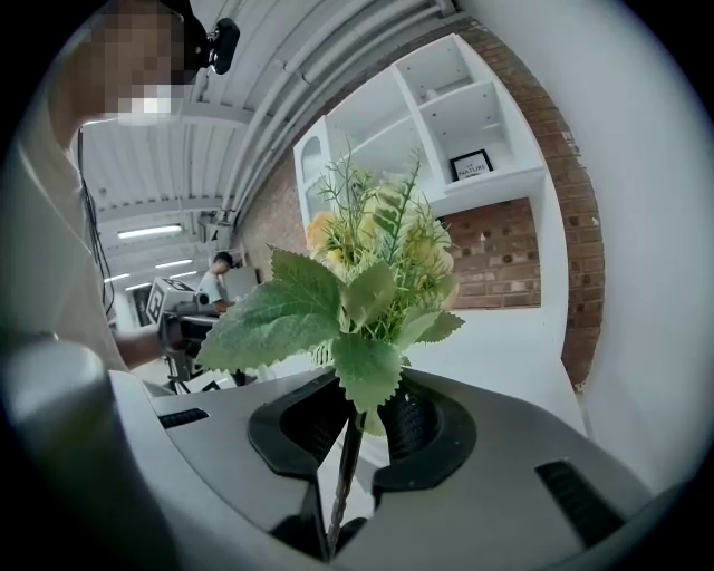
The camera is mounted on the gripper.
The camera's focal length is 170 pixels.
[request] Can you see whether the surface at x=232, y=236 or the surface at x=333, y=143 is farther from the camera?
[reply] surface at x=232, y=236
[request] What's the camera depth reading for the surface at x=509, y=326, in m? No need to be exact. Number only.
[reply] 0.50
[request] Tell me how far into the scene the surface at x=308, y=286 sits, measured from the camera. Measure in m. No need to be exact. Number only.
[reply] 0.09
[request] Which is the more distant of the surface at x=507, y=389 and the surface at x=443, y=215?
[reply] surface at x=443, y=215
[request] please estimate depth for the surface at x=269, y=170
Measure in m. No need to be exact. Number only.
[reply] 1.71
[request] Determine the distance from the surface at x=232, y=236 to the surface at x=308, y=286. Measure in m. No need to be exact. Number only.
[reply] 4.29
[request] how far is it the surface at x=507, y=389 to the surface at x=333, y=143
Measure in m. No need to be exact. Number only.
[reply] 1.17
